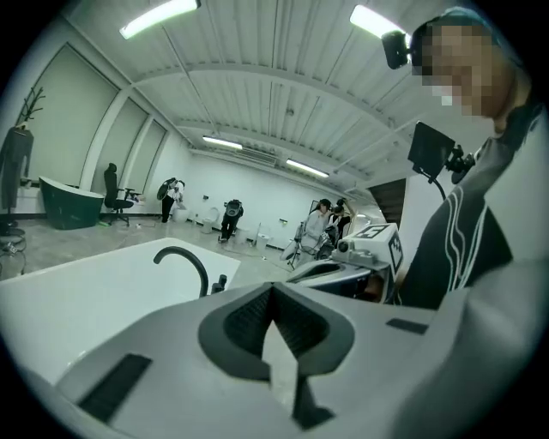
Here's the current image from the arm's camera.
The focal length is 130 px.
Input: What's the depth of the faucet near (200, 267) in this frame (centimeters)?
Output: I'd estimate 32.5 cm.
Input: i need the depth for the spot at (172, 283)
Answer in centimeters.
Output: Maybe 82.8 cm.
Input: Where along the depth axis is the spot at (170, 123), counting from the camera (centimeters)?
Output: Roughly 250.0 cm.
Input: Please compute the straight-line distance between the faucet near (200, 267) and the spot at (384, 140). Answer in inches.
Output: Roughly 110.9 in.
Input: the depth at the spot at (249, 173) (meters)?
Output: Roughly 4.157 m.
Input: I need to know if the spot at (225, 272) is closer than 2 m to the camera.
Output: Yes
